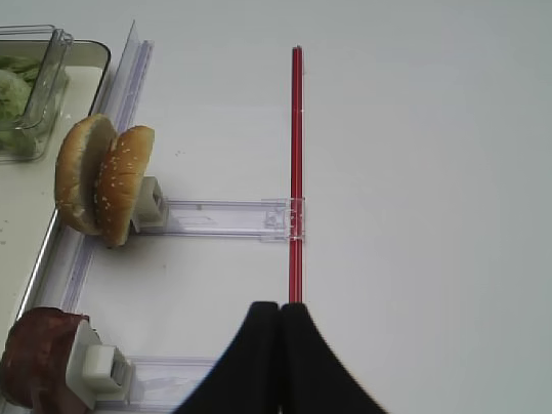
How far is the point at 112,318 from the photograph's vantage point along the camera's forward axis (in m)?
0.361

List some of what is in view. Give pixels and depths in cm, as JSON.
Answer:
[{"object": "upright bun halves", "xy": [104, 183], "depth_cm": 33.6}, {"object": "red strip", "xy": [297, 158], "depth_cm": 44.9}, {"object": "standing meat patties", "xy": [37, 378], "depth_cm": 27.7}]

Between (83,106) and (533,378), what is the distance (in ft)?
1.457

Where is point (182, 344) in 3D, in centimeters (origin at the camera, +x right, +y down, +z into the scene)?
(-6.5, 9.6, 34.9)

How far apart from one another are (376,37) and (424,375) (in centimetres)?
37.1

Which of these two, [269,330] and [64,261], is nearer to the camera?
[269,330]

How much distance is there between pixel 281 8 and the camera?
1.928ft

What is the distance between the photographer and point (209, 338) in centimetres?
35.1

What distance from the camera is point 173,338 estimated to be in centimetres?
35.2

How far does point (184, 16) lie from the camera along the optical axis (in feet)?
1.893

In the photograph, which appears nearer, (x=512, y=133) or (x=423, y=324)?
(x=423, y=324)

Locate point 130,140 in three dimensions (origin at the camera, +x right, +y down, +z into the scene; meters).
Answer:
(-0.101, -0.046, 0.347)

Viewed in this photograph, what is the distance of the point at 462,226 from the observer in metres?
0.405

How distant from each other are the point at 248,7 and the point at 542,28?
0.332 meters

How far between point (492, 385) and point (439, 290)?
0.236 feet

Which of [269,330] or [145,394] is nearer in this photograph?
[269,330]

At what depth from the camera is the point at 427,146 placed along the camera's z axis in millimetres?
457

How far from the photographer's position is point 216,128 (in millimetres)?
472
